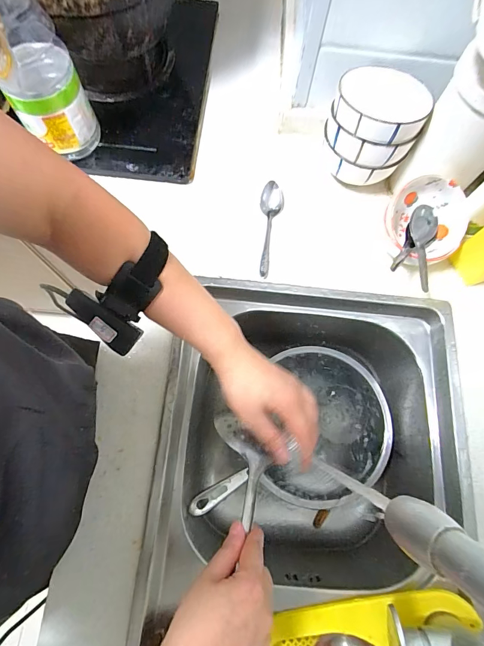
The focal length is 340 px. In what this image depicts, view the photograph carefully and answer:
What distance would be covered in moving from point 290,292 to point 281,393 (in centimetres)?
21.1

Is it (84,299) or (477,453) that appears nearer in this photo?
(84,299)

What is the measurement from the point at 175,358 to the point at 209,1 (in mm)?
736

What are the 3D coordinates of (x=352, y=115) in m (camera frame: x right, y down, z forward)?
(0.145, -0.273, 0.450)

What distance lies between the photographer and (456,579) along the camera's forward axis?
0.163m

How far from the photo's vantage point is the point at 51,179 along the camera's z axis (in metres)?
0.225

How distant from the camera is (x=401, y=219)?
0.516m

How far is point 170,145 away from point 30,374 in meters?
0.466

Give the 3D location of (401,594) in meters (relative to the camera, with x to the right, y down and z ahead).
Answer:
(0.184, 0.313, 0.393)

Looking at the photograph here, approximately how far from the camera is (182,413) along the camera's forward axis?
477 mm

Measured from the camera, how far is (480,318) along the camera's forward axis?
0.534 metres

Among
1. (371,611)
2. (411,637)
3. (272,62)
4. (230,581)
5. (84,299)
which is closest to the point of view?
(230,581)

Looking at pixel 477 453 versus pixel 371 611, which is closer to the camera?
pixel 371 611

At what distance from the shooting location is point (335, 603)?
0.403 meters

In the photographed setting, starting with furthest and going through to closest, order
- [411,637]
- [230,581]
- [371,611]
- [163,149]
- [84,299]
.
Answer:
1. [163,149]
2. [371,611]
3. [411,637]
4. [84,299]
5. [230,581]

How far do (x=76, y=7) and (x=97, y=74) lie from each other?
12.5 cm

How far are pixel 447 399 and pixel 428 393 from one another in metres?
0.026

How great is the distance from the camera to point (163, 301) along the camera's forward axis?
0.294 meters

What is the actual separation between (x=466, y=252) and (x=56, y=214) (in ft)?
1.728

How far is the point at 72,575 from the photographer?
15.35 inches

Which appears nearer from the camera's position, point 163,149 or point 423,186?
point 423,186

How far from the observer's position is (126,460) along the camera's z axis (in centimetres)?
42.9

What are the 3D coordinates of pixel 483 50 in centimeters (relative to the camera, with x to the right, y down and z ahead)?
(25.6, -29.0, 36.3)
